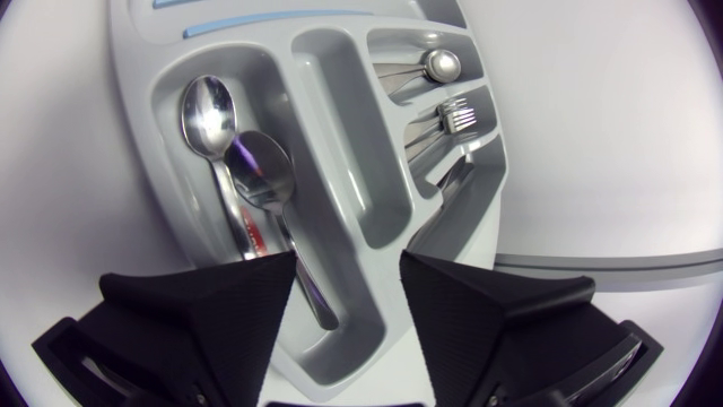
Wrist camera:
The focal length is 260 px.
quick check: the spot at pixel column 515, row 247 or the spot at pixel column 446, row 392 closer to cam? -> spot at pixel column 446, row 392
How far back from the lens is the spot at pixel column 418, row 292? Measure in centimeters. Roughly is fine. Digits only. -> 9
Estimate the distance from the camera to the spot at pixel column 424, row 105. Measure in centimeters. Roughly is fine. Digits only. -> 22
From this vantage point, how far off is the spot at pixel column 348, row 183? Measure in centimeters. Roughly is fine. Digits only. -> 17
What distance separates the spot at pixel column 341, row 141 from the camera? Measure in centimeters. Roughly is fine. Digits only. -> 16
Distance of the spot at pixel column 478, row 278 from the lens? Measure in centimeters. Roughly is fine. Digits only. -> 7
